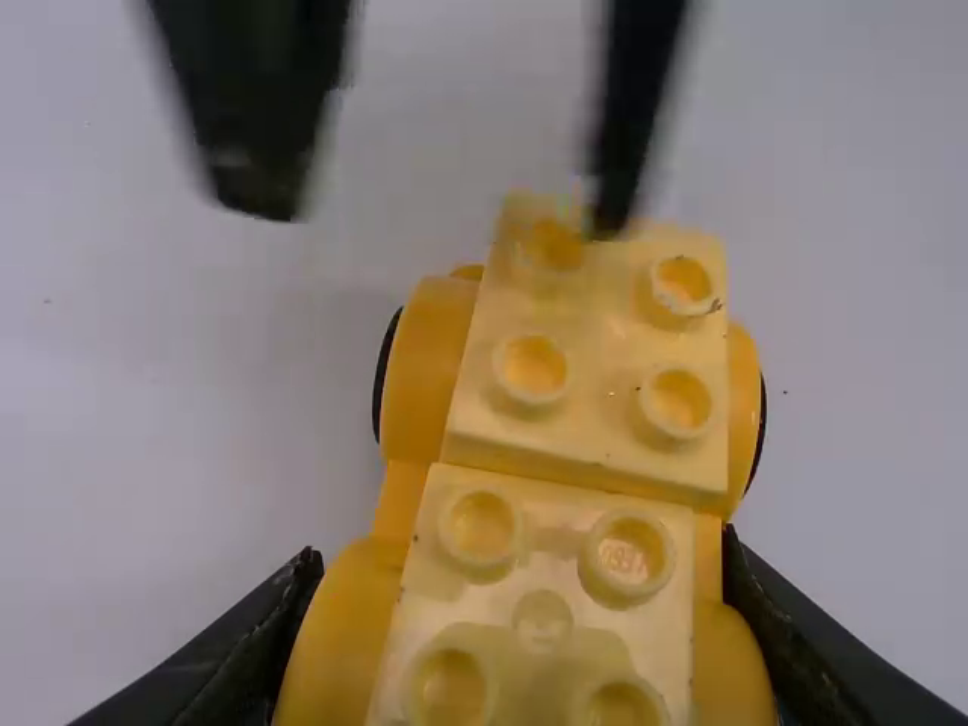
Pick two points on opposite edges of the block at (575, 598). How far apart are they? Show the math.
Real size ~ 3.1 cm
Edge pixels: (399, 594), (691, 601)
Apparent size = sqrt((691 - 399)**2 + (601 - 594)**2) = 292 px
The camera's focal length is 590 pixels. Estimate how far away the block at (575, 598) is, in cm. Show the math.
Depth = focal length * real size / apparent size = 590 * 3.1 / 292 = 6.3 cm
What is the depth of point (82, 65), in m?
0.18
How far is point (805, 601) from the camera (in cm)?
7.1
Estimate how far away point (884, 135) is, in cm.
16.7
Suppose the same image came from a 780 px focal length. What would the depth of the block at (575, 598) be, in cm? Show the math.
Depth = focal length * real size / apparent size = 780 * 3.1 / 292 = 8.3 cm
